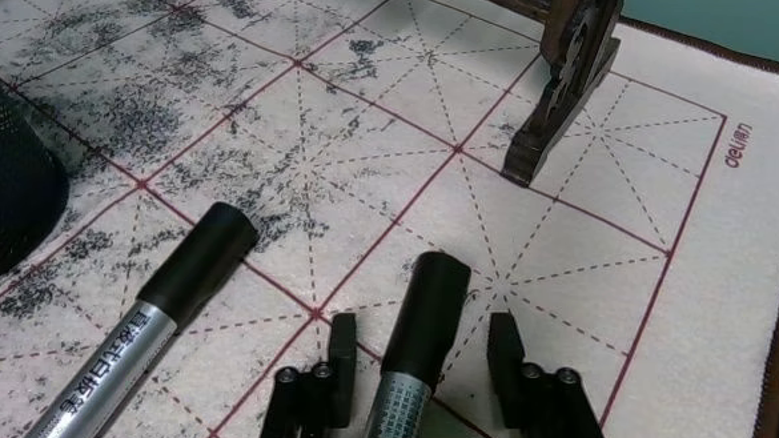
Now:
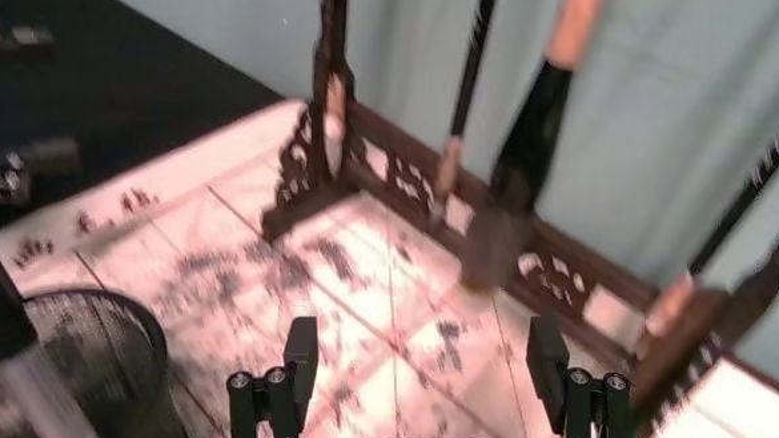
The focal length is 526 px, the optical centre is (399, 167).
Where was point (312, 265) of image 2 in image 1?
[205, 10]
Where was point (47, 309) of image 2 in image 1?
out of view
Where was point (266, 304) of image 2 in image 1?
[151, 45]
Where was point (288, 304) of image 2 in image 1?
[176, 42]
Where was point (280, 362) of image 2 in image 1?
[166, 90]
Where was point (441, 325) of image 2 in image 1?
[354, 44]
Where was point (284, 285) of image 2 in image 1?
[172, 29]
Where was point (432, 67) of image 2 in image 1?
out of view
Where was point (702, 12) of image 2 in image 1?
out of view
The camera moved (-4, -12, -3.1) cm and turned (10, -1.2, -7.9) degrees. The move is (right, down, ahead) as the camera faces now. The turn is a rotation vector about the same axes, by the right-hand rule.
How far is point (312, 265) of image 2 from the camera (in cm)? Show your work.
Same point in image 1: (205, 10)
Lens distortion: small
With the camera's turn undone = (205, 10) rotated by (-10, 1.2, 7.9) degrees = (241, 83)
Disparity in y = 83 - 265 = -182 px
Pixels from centre = 83 - 167 = -84 px
Depth = (focal length * move down - pixels from centre * move ahead) / disparity = (526 * (-12) - (-84) * (-3.1)) / (-182) = (-6312 - 260.4) / (-182) = -6572.4 / (-182) = 36.1 cm
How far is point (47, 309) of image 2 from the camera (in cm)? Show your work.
Same point in image 1: out of view, so can't triangulate
Depth by eye ~ 21.7 cm
